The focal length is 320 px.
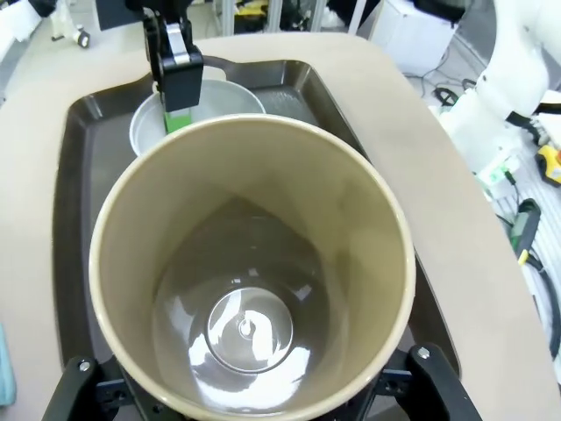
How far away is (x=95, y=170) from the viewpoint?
0.277 meters

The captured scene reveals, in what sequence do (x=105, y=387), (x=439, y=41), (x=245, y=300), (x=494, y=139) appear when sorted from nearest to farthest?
(x=105, y=387), (x=245, y=300), (x=494, y=139), (x=439, y=41)

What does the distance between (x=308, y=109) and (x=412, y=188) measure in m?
0.144

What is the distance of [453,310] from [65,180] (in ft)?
1.243

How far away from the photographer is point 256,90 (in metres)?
0.351

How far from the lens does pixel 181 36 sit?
193mm

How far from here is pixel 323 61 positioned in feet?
1.331

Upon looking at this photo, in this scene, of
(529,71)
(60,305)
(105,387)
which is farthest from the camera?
(529,71)

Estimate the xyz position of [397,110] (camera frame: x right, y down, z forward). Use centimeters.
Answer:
(15.8, -13.6, 37.1)

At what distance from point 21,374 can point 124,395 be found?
0.671 feet

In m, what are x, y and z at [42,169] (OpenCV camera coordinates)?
(-0.249, -0.051, 0.277)

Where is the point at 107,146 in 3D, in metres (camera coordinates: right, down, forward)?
(-0.172, -0.073, 0.293)

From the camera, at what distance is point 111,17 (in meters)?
0.170

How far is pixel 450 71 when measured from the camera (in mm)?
2101

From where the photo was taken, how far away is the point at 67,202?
24.3 centimetres

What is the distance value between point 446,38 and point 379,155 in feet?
6.400

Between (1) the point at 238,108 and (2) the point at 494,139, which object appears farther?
(2) the point at 494,139

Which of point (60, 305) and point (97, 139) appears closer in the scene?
point (60, 305)

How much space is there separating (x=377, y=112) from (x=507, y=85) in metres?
0.242

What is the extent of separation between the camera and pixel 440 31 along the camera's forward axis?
5.104 ft

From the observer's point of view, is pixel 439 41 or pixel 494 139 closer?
pixel 494 139

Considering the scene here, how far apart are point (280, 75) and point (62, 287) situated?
0.320 meters

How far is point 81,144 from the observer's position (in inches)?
11.32
